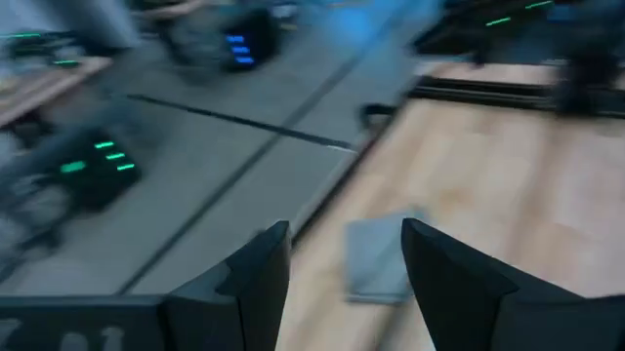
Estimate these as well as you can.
Side of the grey cloth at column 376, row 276 with respect to the end effector: left or right?
right
What's the forward offset of the grey cloth from the fingertips along the tool axis, in millimetres? Roughly is fine.
341 mm
